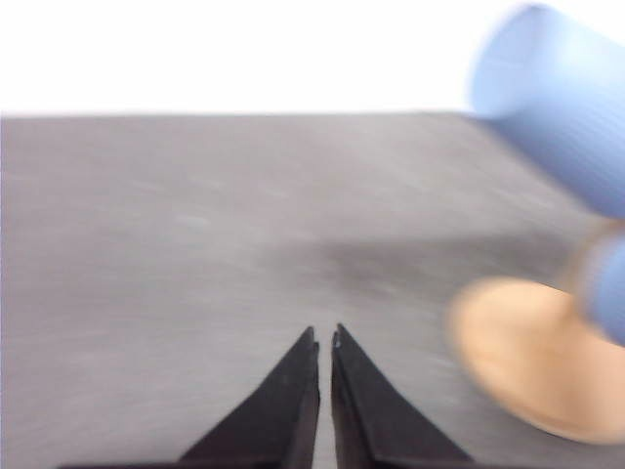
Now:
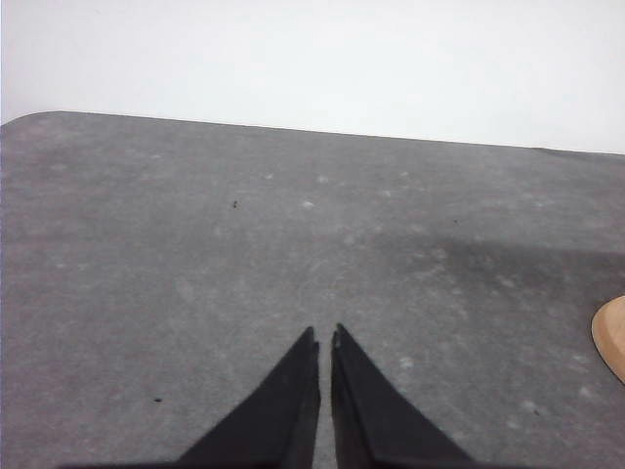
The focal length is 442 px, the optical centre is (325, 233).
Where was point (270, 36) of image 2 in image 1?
[135, 24]
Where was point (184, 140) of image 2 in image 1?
[57, 149]
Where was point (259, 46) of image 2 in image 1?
[125, 35]
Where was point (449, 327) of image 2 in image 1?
hidden
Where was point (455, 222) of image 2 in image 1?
[345, 221]
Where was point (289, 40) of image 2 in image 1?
[158, 27]
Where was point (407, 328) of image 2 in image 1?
hidden
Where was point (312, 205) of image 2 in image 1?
[205, 222]
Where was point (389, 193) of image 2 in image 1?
[282, 194]
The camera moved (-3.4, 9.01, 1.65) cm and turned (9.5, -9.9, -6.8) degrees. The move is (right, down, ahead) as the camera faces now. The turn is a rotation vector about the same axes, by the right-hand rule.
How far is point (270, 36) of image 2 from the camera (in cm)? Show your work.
Match in image 1: (135, 24)
Lens distortion: small
Without the rotation = (135, 24) rotated by (-9.5, 9.9, 6.8) degrees = (247, 102)
Parallax in y = 102 - 36 = 66 px
Pixels from centre = 102 - 233 = -131 px
Depth = (focal length × move down - pixels from centre × move ahead) / parallax = (442 × 9.01 - (-131) × 1.65) / 66 = (3982.42 - (-216.15)) / 66 = 4198.57 / 66 = 63.6 cm
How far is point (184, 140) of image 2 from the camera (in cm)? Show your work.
Match in image 1: (57, 149)
Lens distortion: small
Without the rotation = (57, 149) rotated by (-9.5, 9.9, 6.8) degrees = (163, 203)
Parallax in y = 203 - 140 = 63 px
Pixels from centre = 203 - 233 = -30 px
Depth = (focal length × move down - pixels from centre × move ahead) / parallax = (442 × 9.01 - (-30) × 1.65) / 63 = (3982.42 - (-49.5)) / 63 = 4031.92 / 63 = 64.0 cm
